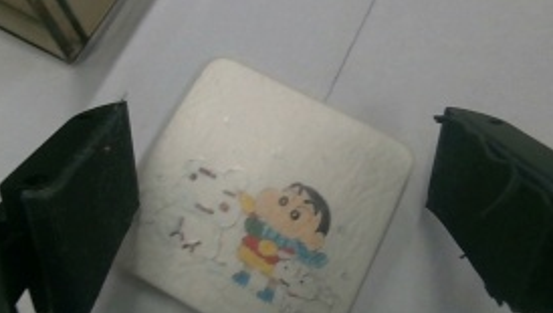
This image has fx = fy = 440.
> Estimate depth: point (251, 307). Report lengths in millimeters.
98 mm
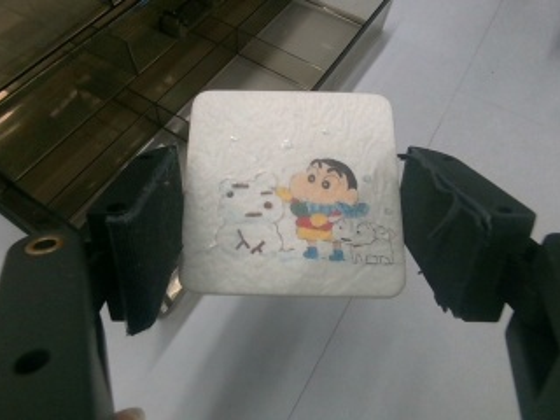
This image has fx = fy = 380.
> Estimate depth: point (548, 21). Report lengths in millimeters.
273 mm
